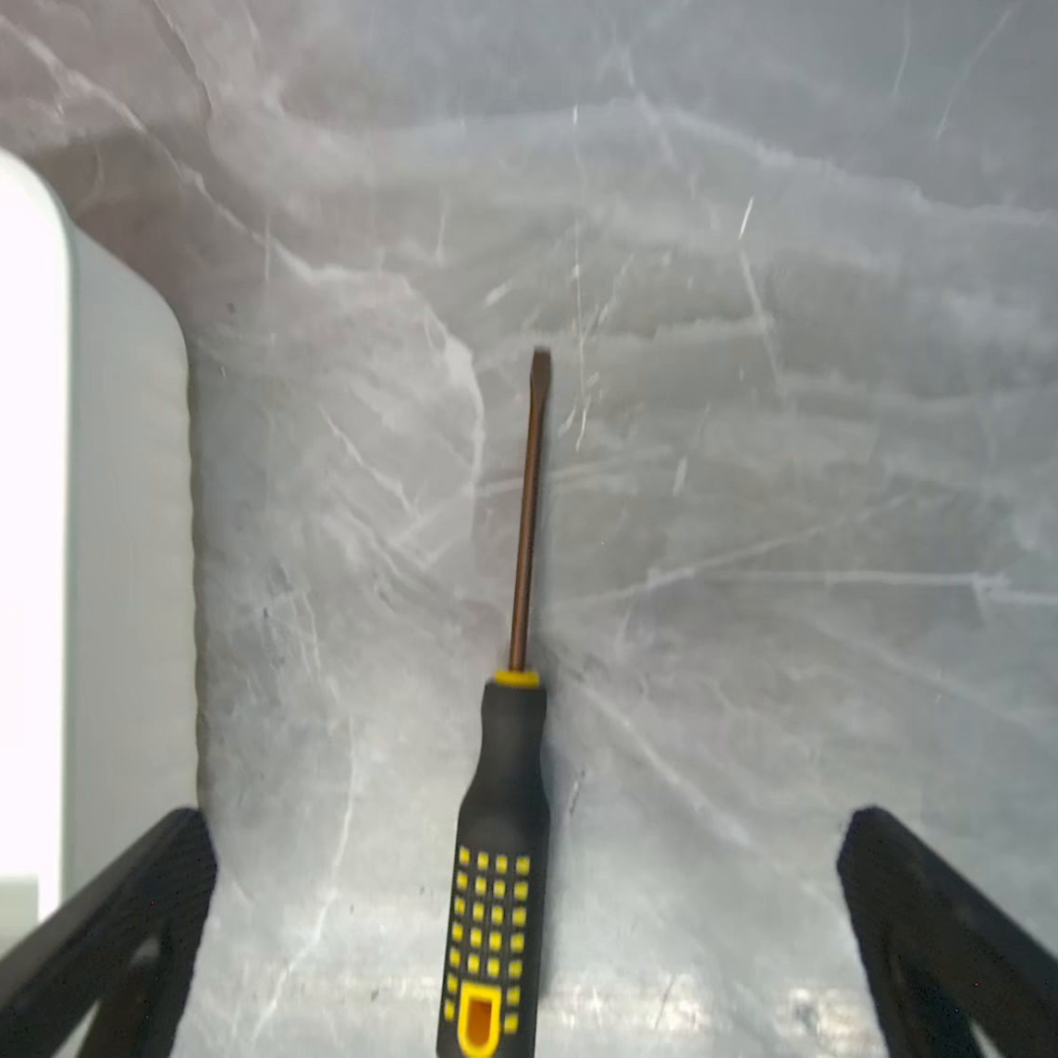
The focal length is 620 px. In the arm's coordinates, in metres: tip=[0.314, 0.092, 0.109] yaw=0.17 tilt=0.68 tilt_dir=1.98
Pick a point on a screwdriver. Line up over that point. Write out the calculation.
Screwdriver: pixel (492, 921)
Where the gripper would land: (598, 727)
Gap right in the image ≈ -0.027 m
Gap up in the image ≈ -0.044 m
Image right, in the arm's axes = (cos(yaw), sin(yaw)) = (cos(0.17), sin(0.17)) = (0.986, 0.169)
Image up, in the arm's axes = (-sin(yaw), cos(yaw)) = (-0.169, 0.986)
Move = gap right × image right + gap up × image up = -0.027 × (0.986, 0.169) + (-0.044) × (-0.169, 0.986) = (-0.019, -0.048) m
New position = tip + move = (0.314, 0.092) + (-0.019, -0.048) = (0.295, 0.044) m
Distance to move = √((-0.019)² + (-0.048)²) = 0.052 m
Already lined up (within 0.02 m)? 0.052 ≥ 0.02, so no
